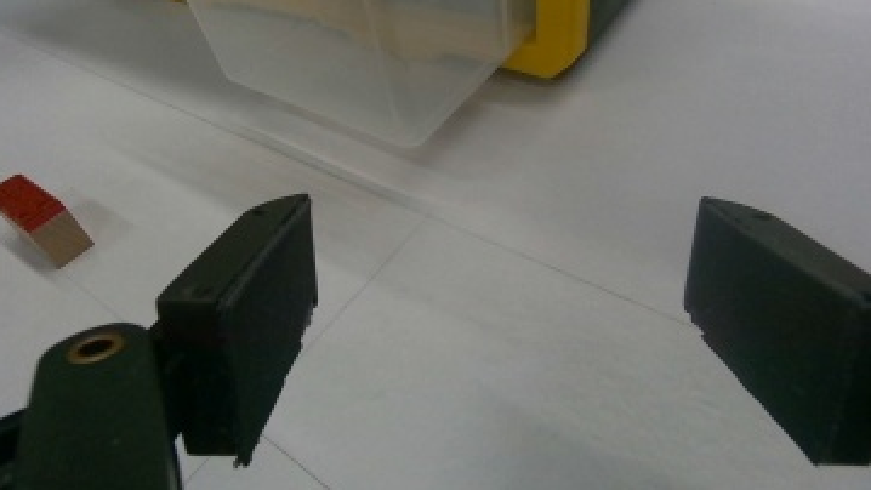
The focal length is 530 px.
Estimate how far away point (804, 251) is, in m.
0.077
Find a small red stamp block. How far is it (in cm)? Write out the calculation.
Position in the image: (35, 209)
Endpoints: (6, 183), (76, 253)
Span in pixels = sqrt((76 - 6)^2 + (253 - 183)^2) = 99 px
True span ≈ 3.9 cm
Depth = focal length * true span / span in pixels = 530 * 3.9 / 99 = 20.9 cm
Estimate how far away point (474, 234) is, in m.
0.195
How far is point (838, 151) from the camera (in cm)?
20.6
